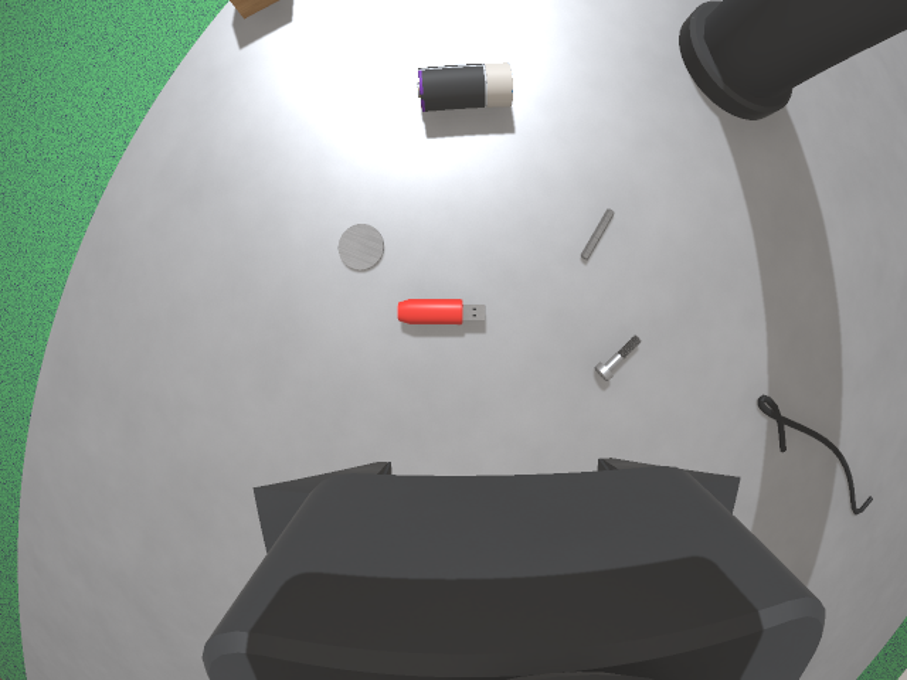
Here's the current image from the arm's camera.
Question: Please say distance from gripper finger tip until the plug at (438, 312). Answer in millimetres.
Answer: about 101mm

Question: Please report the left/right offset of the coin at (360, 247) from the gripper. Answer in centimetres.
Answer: left 6.9cm

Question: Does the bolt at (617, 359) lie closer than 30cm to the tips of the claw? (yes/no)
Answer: yes

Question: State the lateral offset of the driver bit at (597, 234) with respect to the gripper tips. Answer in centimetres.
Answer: right 6.3cm

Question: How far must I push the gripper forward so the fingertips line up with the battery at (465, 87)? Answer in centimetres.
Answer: about 7.8cm

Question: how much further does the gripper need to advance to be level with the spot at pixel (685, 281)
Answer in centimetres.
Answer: about 10.3cm

